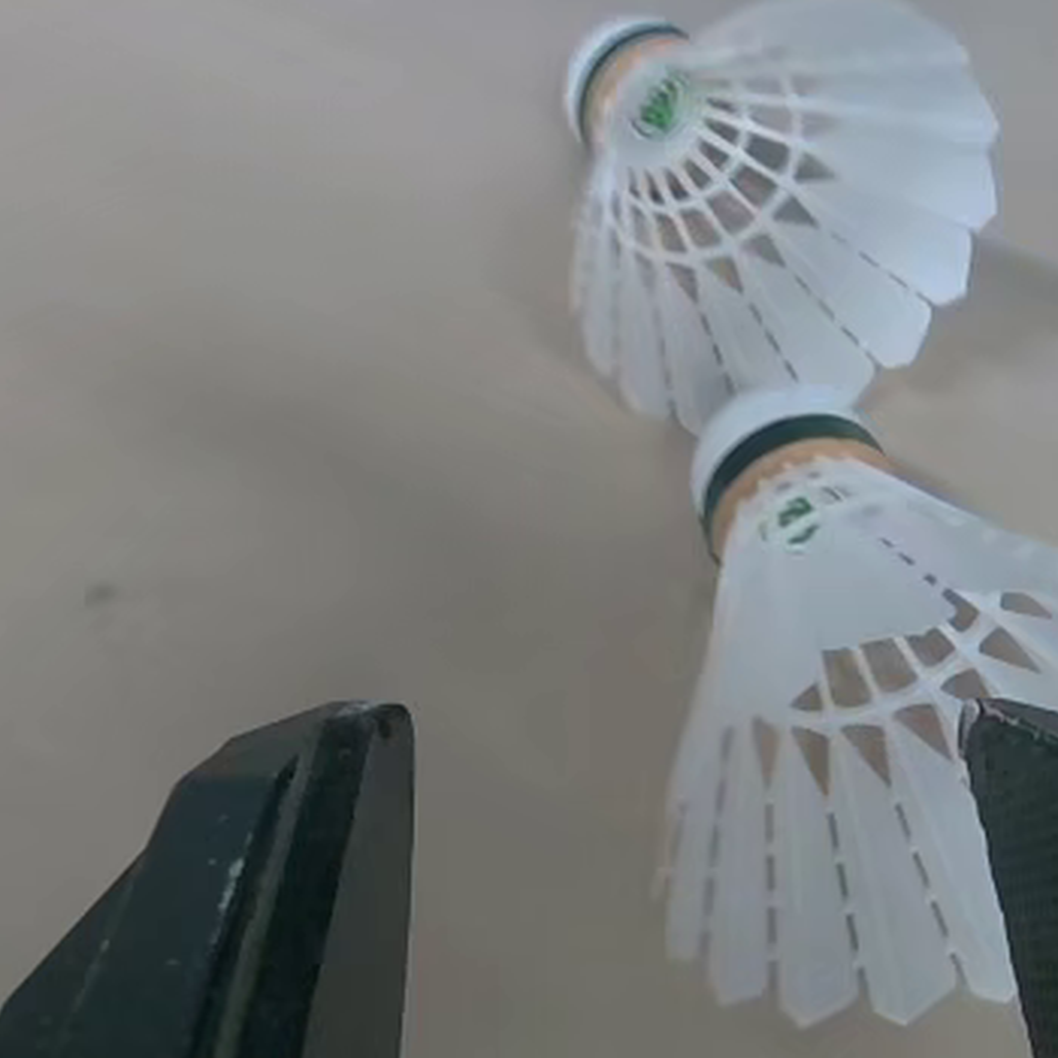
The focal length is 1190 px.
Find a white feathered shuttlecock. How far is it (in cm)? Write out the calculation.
Location: (787, 204)
Endpoints: (578, 237), (991, 178)
Size in the image = √((991 − 578)² + (237 − 178)²) = 417 px
Actual size ≈ 6.9 cm
Distance from the camera = focal length × actual size ÷ size in the image = 1190 × 6.9 ÷ 417 = 19.7 cm
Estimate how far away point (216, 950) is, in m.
0.062
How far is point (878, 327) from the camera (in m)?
0.194
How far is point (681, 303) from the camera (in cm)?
20.0
